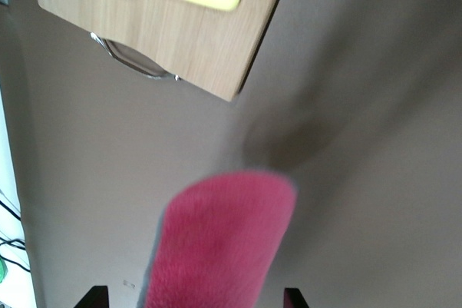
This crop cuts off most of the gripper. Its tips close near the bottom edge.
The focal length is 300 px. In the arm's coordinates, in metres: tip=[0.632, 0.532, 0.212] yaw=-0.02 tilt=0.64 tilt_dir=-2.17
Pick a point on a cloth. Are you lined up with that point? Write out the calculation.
Cloth: at (216, 261)
Spot straight below the gripper: (222, 247)
Gap right in the picture ≈ 0.000 m
Gap up in the picture ≈ -0.005 m
Picture right, in the arm's axes = (cos(yaw), sin(yaw)) = (cos(-0.02), sin(-0.02)) = (1.000, -0.020)
Picture up, in the arm's axes = (-sin(yaw), cos(yaw)) = (0.020, 1.000)
Move = gap right · picture right + gap up · picture up = 0.000 · (1.000, -0.020) + (-0.005) · (0.020, 1.000) = (0.000, -0.005) m
Goal = tip + move = (0.632, 0.532) + (0.000, -0.005) = (0.632, 0.527) m
Distance to move = √(0.000² + (-0.005)²) = 0.005 m
Lined up (within 0.02 m)? 0.005 < 0.02, so yes
